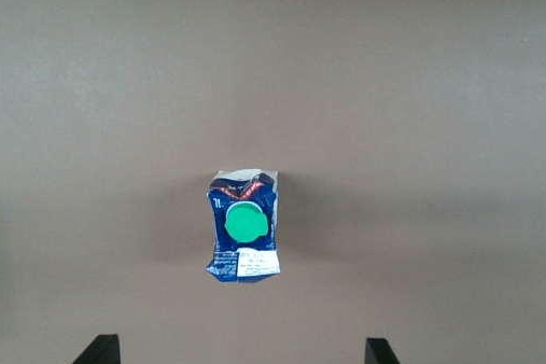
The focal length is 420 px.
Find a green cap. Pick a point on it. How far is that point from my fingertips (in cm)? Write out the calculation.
Where the fingertips would meet: pixel (246, 348), depth ≈ 16.4 cm
Green cap: pixel (246, 224), depth ≈ 34.0 cm
Forward = object depth − fingertip depth = 34.0 − 16.4 = 17.6 cm
Right of the fingertips ≈ -1.2 cm
Down from the fingertips ≈ -3.7 cm
Distance = √(forward² + right² + down²) = √(17.6² + (-1.2)² + (-3.7)²) = 18.0 cm
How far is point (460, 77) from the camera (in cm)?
51.2
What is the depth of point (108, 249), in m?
0.546
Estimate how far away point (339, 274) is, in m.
0.553
